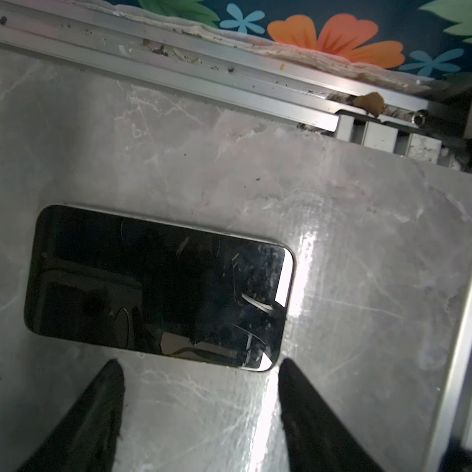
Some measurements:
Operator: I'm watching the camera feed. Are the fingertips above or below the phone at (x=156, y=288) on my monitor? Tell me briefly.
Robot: The fingertips appear below the phone at (x=156, y=288) in the image.
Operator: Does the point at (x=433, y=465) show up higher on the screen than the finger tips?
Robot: no
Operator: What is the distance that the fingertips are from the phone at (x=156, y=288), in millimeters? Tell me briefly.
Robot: approx 67 mm
